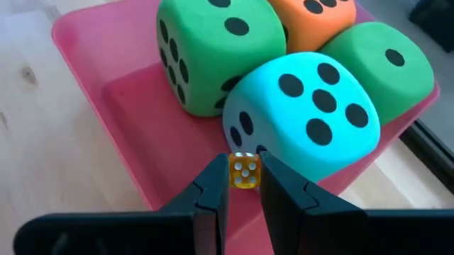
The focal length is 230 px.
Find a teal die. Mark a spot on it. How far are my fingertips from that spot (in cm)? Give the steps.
Where the fingertips would meet: pixel (248, 165), depth: about 10.9 cm
Teal die: pixel (300, 113), depth: about 13.5 cm
Forward = object depth - fingertip depth = 13.5 - 10.9 = 2.6 cm
Right of the fingertips: about 3.3 cm
Down from the fingertips: about -2.6 cm
Distance = sqrt(forward^2 + right^2 + down^2) = sqrt(2.6^2 + 3.3^2 + (-2.6)^2) = 4.9 cm
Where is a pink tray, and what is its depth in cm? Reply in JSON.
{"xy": [167, 142], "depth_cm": 19.4}
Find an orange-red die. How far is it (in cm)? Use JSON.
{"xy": [245, 163], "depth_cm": 10.6}
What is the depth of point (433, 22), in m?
1.852
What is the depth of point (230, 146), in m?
0.195
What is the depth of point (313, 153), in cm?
12.8
